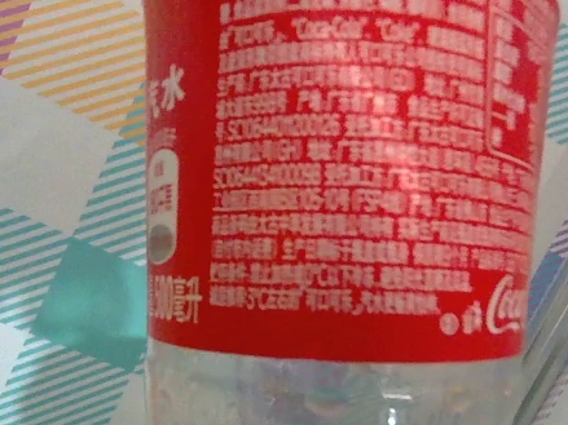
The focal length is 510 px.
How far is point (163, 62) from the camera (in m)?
0.060
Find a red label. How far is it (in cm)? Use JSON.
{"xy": [344, 114], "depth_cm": 4.9}
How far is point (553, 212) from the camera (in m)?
0.483
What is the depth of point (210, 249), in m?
0.053
